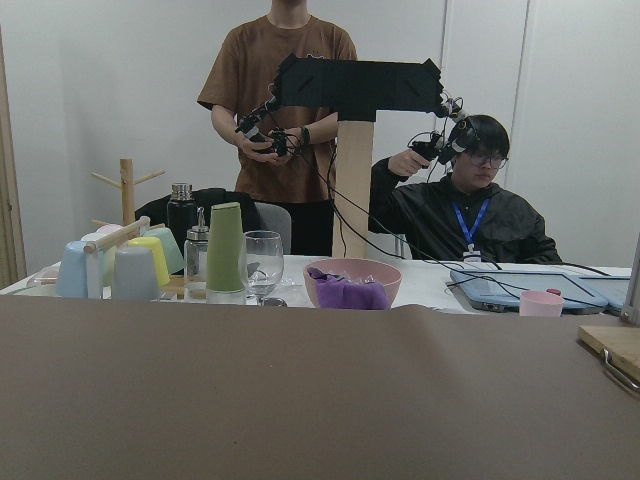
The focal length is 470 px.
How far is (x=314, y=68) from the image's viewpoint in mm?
1194

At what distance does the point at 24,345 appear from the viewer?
54.5cm

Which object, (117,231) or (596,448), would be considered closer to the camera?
(596,448)

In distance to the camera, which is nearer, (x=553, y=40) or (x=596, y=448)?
(x=596, y=448)

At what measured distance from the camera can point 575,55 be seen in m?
2.46

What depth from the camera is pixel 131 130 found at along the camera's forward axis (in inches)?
97.93

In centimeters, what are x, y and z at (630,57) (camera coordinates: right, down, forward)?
(165.7, -99.1, 247.0)

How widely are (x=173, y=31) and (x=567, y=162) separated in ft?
7.32

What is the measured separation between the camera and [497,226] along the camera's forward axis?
161.9cm

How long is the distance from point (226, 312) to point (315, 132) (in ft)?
3.37

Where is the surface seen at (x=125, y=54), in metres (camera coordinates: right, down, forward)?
(-1.008, -0.973, 2.398)

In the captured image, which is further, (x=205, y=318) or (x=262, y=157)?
(x=262, y=157)

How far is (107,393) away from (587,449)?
0.45 m

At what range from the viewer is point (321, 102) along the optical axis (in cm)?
121.6

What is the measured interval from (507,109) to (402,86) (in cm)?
157.5

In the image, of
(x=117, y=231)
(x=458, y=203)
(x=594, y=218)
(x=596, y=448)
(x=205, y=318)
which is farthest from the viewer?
(x=594, y=218)

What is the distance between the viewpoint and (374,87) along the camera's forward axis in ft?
3.94

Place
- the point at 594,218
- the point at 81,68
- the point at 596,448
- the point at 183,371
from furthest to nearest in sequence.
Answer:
the point at 594,218, the point at 81,68, the point at 183,371, the point at 596,448

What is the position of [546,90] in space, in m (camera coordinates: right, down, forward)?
(1.214, -0.819, 2.495)

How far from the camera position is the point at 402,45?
2.46m

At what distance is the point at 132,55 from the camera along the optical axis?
2.40m

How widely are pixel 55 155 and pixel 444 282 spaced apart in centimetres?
223.0

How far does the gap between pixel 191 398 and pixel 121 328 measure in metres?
0.20
